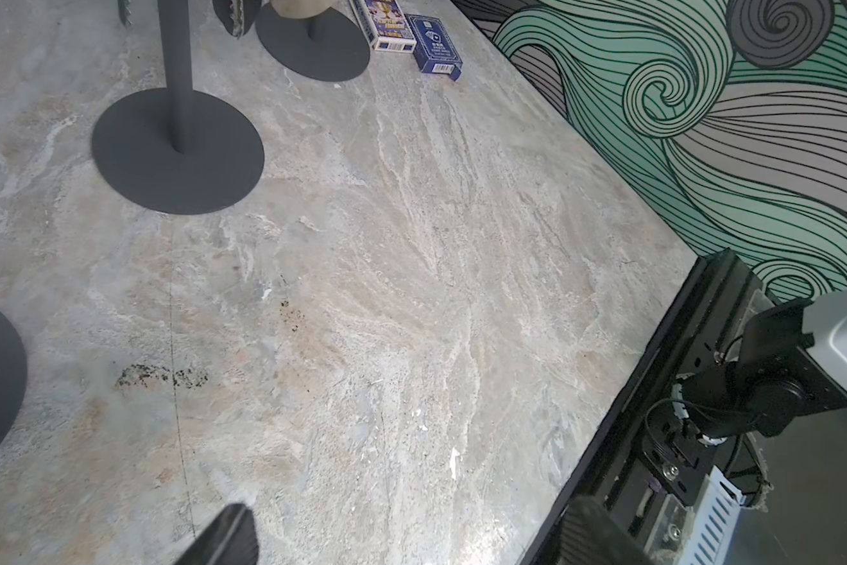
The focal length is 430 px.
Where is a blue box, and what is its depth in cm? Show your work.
Pixel: (437, 56)
Edge pixels: (413, 14), (446, 75)
Size in pixels = √((446 − 413)² + (75 − 14)²) = 69 px
True size ≈ 10.4 cm
Depth = focal length × true size ÷ size in pixels = 430 × 10.4 ÷ 69 = 64.8 cm
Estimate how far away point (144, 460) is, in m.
0.284
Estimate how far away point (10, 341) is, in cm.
28.7
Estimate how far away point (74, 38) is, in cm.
41.9
